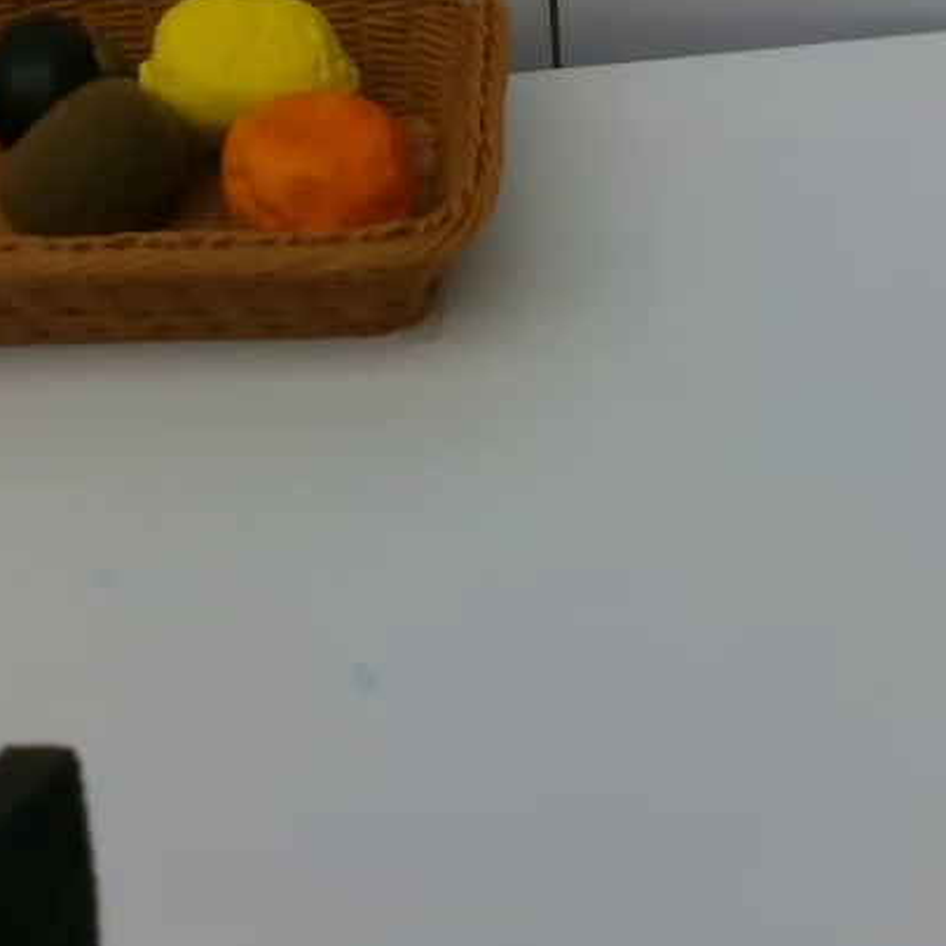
[request] my fingertips and the orange located at column 314, row 162, less than 90 centimeters apart?
1) Yes
2) No
[reply] 1
